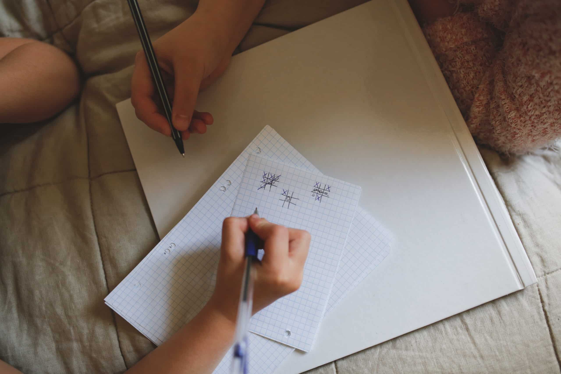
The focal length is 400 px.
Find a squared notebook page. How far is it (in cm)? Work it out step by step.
Location: (325, 245)
Edge pixels: (294, 168), (304, 350)
Size in pixels = sqrt((304 - 294)^2 + (350 - 168)^2) = 182 px
Real size ≈ 15.3 cm
Depth = focal length * real size / size in pixels = 400 * 15.3 / 182 = 33.6 cm
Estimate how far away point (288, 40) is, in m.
0.36
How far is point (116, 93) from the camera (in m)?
0.39
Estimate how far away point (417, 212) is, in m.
0.34
